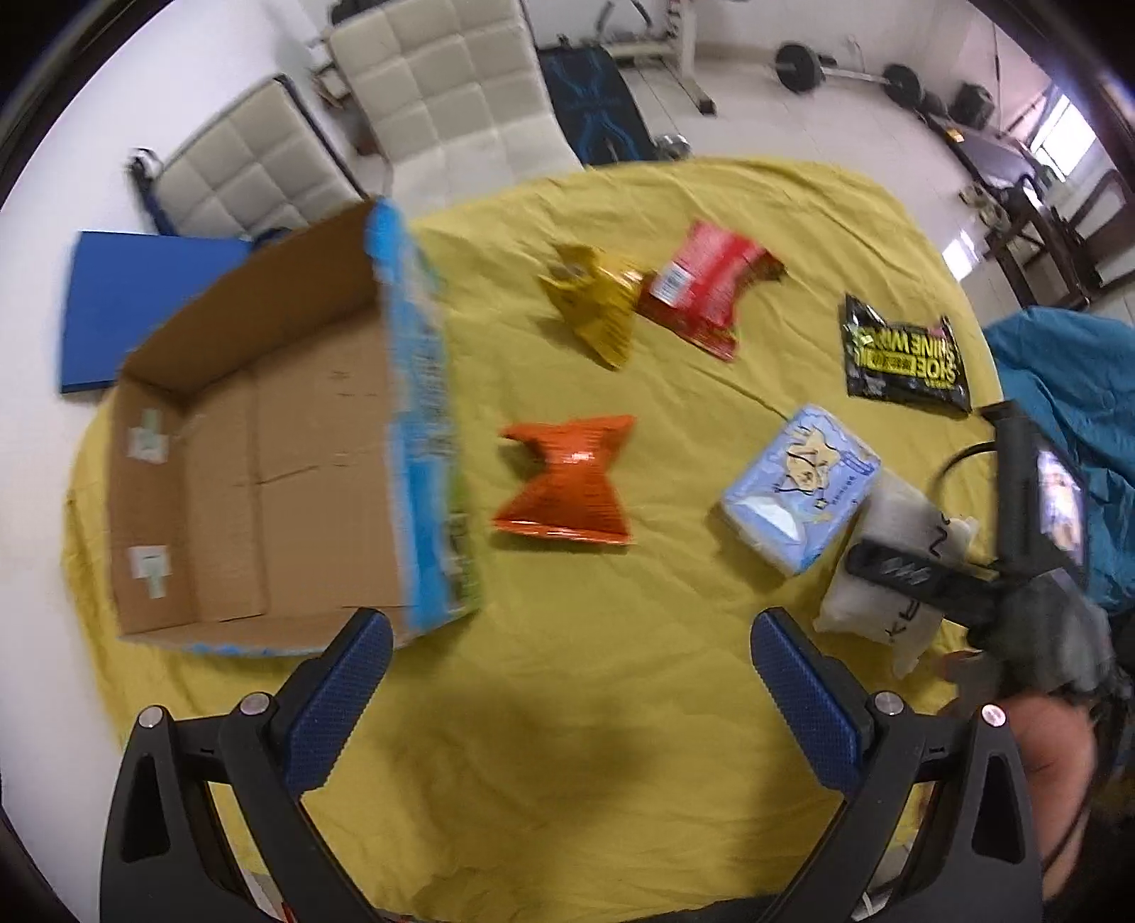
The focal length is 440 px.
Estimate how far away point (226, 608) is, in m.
0.277
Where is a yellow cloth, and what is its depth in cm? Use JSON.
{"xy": [585, 747], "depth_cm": 23.9}
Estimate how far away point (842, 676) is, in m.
0.078
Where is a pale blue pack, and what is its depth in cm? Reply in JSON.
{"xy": [806, 485], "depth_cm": 22.6}
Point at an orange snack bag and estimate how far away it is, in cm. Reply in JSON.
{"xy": [569, 501], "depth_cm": 23.1}
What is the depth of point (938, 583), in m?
0.175
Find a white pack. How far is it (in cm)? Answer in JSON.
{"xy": [900, 517], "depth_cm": 20.4}
